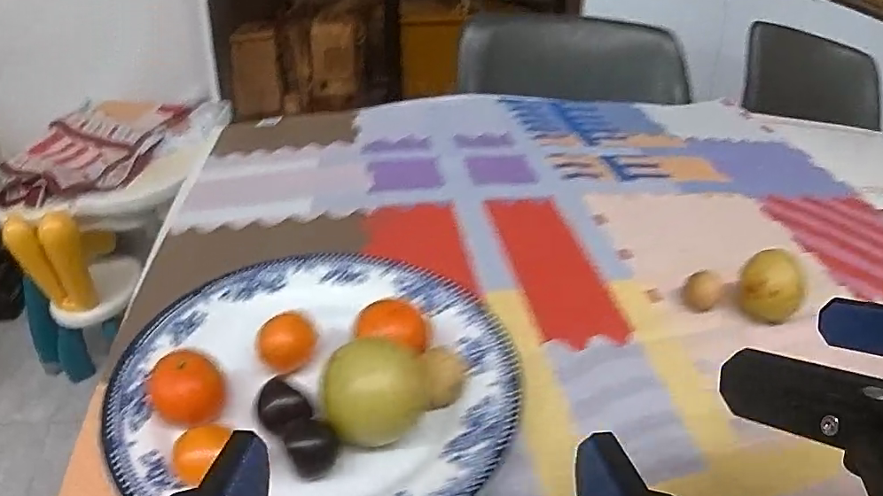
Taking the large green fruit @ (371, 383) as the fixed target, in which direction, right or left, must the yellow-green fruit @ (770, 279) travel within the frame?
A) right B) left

B

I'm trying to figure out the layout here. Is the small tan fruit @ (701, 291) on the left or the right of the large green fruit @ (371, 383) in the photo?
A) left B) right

B

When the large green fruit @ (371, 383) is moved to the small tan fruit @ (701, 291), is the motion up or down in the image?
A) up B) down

A

